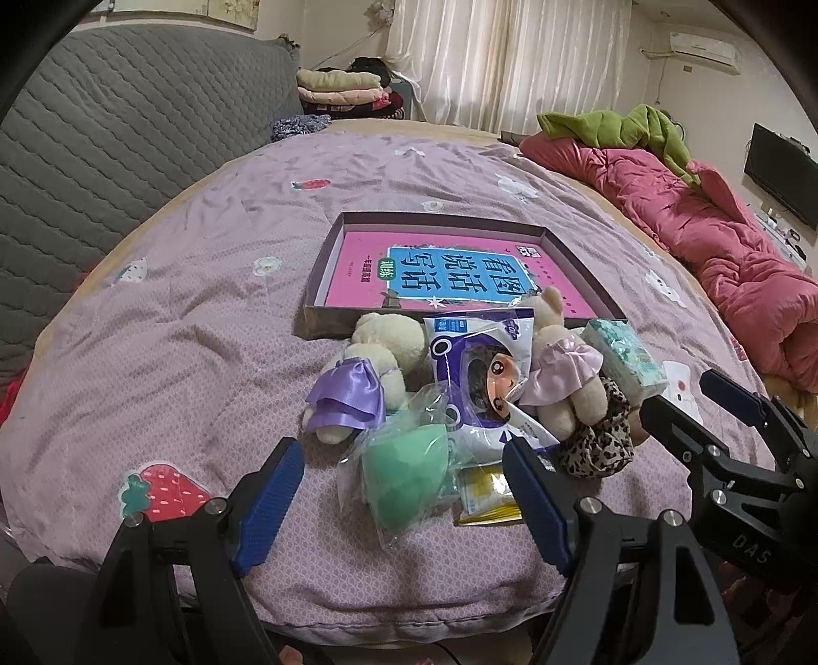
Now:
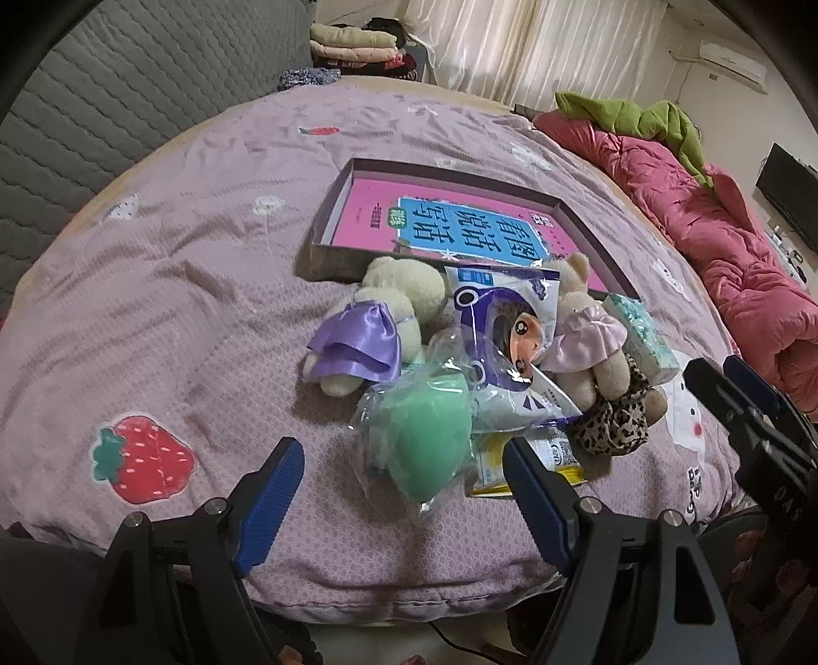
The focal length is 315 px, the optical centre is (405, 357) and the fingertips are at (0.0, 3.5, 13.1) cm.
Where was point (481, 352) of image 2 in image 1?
[456, 396]
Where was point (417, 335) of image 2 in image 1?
[401, 384]
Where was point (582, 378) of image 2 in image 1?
[559, 408]
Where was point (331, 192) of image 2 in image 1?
[322, 251]
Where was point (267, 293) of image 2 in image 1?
[269, 353]
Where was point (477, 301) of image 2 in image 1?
[451, 349]
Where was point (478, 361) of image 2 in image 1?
[453, 405]
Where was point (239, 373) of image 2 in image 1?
[248, 426]
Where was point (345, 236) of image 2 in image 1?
[337, 294]
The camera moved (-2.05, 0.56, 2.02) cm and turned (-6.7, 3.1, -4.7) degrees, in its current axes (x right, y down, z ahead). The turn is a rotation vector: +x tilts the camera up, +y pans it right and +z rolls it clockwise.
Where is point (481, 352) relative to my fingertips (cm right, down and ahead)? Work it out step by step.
Match in image 1: (456, 396)
Lens distortion: small
Without the rotation = (456, 396) rotated by (6.7, -3.1, 4.7) degrees = (436, 362)
Parallax in x = 436 − 481 = -45 px
Pixels from centre = 436 − 405 = 31 px
Depth = (focal length × move right − pixels from centre × move ahead) ÷ parallax = (315 × (-2.05) − 31 × 2.02) ÷ (-45) = (-645.75 − 62.62) ÷ (-45) = -708.37 ÷ (-45) = 15.7 cm
Right of the camera = (x − centre x) × depth ÷ focal length = (481 − 405) × 15.7 ÷ 315 = 3.8 cm
Down from the camera = (y − centre y) × depth ÷ focal length = (352 − 357) × 15.7 ÷ 315 = -0.2 cm
From the fingertips = (right, down, depth) − fingertips = (3.8, -0.2, 15.7) − (0.0, 3.5, 13.1) = (3.8, -3.7, 2.6) cm
Would the fingertips close on that exact spot? no
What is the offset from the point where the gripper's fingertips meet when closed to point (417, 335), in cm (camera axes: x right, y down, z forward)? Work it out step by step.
Match in image 1: (401, 384)
Lens distortion: small
Without the rotation = (401, 384) rotated by (6.7, -3.1, 4.7) degrees = (383, 346)
Parallax in x = 383 − 417 = -34 px
Pixels from centre = 383 − 405 = -22 px
Depth = (focal length × move right − pixels from centre × move ahead) ÷ parallax = (315 × (-2.05) − (-22) × 2.02) ÷ (-34) = (-645.75 − (-44.44)) ÷ (-34) = -601.31 ÷ (-34) = 17.7 cm
Right of the camera = (x − centre x) × depth ÷ focal length = (417 − 405) × 17.7 ÷ 315 = 0.7 cm
Down from the camera = (y − centre y) × depth ÷ focal length = (335 − 357) × 17.7 ÷ 315 = -1.2 cm
From the fingertips = (right, down, depth) − fingertips = (0.7, -1.2, 17.7) − (0.0, 3.5, 13.1) = (0.7, -4.7, 4.6) cm
Would the fingertips close on that exact spot? no
